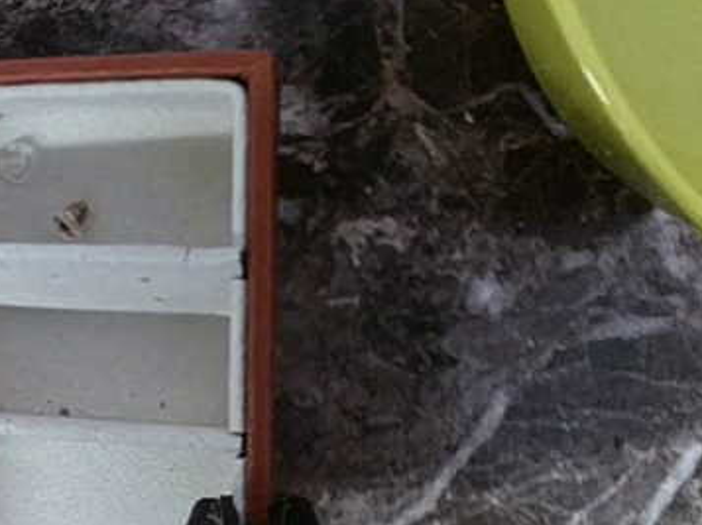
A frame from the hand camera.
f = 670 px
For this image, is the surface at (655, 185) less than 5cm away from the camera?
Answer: no
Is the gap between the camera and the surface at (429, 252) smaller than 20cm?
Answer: yes
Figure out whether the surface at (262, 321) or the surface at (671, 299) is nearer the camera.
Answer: the surface at (262, 321)
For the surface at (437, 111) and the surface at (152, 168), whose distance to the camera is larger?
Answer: the surface at (437, 111)
